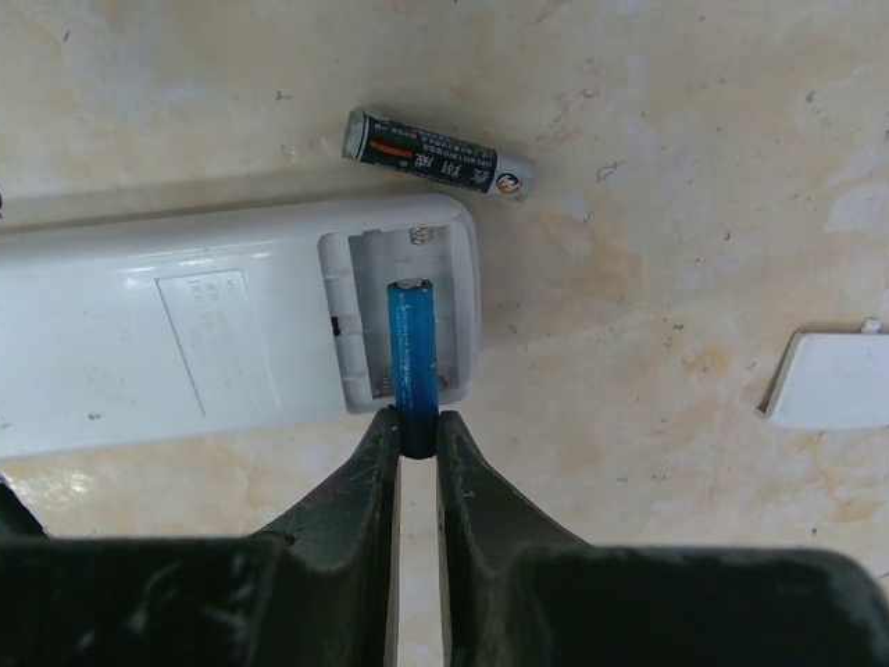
[request] How long is the dark battery at x=436, y=157 from one end to the other (cm)? Number only.
[reply] 4.1
[request] Can you estimate how wide the blue battery at x=411, y=356 actually is (cm)? Number only.
[reply] 1.0
[request] Identify whichever of the white battery cover at x=850, y=378 and the white remote control at x=127, y=342 lies farther from the camera.
[reply] white battery cover
[request] how long the blue battery at x=411, y=356 is (cm)? Number only.
[reply] 4.3
